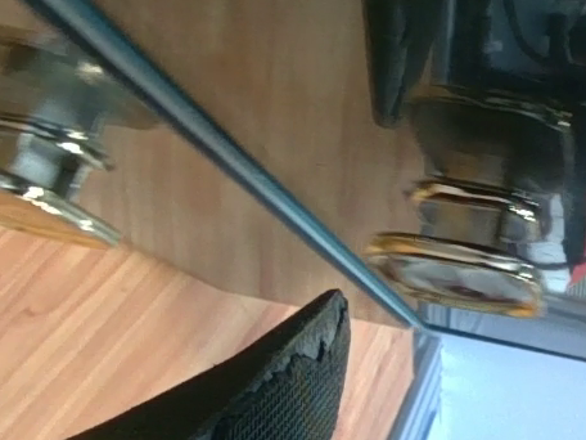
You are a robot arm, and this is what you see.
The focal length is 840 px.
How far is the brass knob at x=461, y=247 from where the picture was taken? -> Relative to the camera, the brass knob at x=461, y=247 sits at a depth of 13.0 cm.
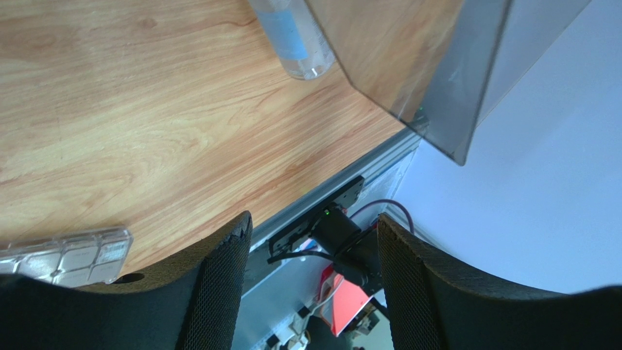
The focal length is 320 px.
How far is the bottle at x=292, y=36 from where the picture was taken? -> Relative to the camera, the bottle at x=292, y=36 sits at a depth of 18.8 cm.
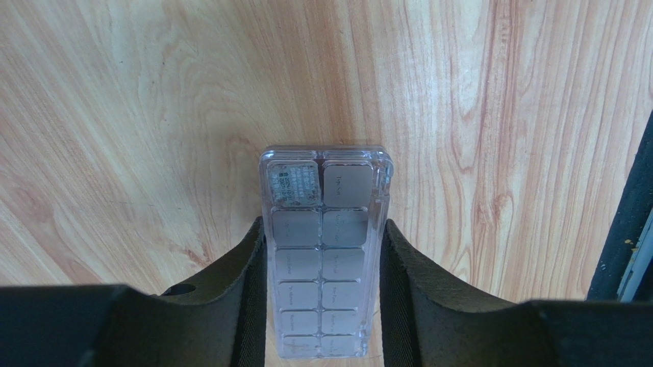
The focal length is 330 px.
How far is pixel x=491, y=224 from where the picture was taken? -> Relative to the camera, pixel x=491, y=224 sits at a depth of 15.9 cm.
